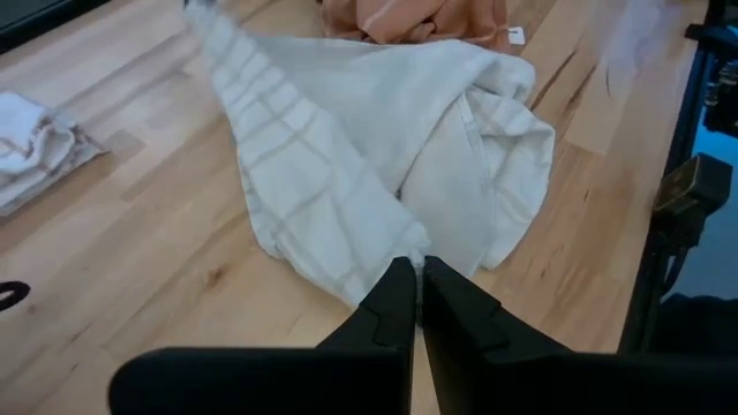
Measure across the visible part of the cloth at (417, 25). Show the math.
Real span ≈ 22.7 cm
Edges: (324, 25), (506, 25)
Apparent span = 506 − 324 = 182 px
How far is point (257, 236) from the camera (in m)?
0.32
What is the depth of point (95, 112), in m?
0.41
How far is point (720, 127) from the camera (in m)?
0.40
